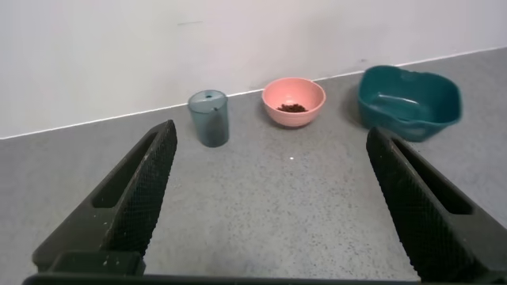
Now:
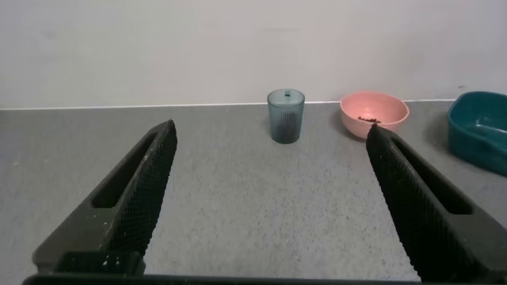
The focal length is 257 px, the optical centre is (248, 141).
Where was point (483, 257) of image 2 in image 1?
on the gripper
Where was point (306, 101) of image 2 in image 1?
[229, 95]
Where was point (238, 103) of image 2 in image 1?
[158, 108]
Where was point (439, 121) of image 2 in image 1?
[350, 96]
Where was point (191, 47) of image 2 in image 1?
[85, 55]
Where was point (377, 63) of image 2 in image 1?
[289, 48]
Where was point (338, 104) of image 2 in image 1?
[260, 94]
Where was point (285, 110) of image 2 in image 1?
[209, 114]
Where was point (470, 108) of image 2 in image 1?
[373, 82]
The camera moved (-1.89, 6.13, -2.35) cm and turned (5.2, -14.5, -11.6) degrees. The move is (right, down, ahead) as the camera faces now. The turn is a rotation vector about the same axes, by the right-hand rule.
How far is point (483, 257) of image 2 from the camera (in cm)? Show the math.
Match in image 1: it moves with the camera, so can't triangulate
Depth ≈ 6.2 cm
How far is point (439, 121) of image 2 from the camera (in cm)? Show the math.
Match in image 1: (350, 96)
Lens distortion: small
Corrected for the turn = (350, 96) rotated by (-5.2, 14.5, 11.6) degrees = (440, 146)
Disparity in y = 146 - 121 = 25 px
Pixels from centre = 146 - 141 = 5 px
Depth = (focal length × move down - pixels from centre × move ahead) / disparity = (257 × 6.13 - 5 × (-2.35)) / 25 = (1575.41 - (-11.75)) / 25 = 1587.16 / 25 = 63.5 cm
